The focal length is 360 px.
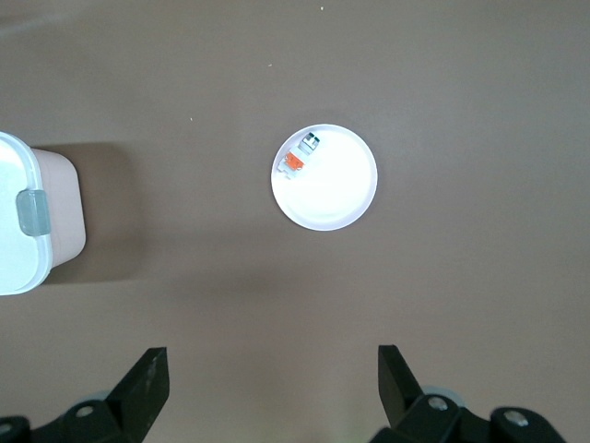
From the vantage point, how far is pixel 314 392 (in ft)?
2.27

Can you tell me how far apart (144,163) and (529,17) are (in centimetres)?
71.3

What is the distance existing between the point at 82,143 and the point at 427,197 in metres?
0.63

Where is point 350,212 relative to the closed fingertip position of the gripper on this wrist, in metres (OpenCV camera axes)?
(0.106, -0.078, 0.475)

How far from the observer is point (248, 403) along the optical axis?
699mm

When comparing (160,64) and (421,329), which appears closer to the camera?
(160,64)

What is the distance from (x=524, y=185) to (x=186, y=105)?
0.62 m

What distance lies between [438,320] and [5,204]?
2.401 ft

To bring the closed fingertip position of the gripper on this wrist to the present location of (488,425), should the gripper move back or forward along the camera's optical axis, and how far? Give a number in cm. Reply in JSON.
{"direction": "back", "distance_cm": 6.3}

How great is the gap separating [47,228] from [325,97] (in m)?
0.49

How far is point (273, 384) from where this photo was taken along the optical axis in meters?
0.69

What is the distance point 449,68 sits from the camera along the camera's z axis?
61.0 cm

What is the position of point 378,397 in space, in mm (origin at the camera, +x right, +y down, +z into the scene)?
(158, 338, 689)

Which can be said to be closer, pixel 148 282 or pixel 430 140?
pixel 430 140

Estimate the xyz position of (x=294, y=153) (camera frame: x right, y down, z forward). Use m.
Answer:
(-0.005, -0.118, 0.608)

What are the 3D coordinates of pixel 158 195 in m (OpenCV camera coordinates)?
(-0.255, -0.051, 0.654)

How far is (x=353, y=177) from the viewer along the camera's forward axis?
24.92 inches

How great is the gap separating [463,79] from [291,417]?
2.308 ft

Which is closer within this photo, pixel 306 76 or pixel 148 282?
pixel 306 76

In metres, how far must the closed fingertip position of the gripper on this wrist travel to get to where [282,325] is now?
0.53

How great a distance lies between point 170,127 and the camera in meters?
0.64

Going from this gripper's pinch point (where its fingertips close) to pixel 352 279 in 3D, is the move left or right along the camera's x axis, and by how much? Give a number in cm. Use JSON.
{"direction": "right", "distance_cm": 11.3}

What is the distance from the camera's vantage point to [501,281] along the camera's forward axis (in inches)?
25.71

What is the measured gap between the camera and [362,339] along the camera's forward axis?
0.68 meters

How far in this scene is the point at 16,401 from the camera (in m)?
0.71
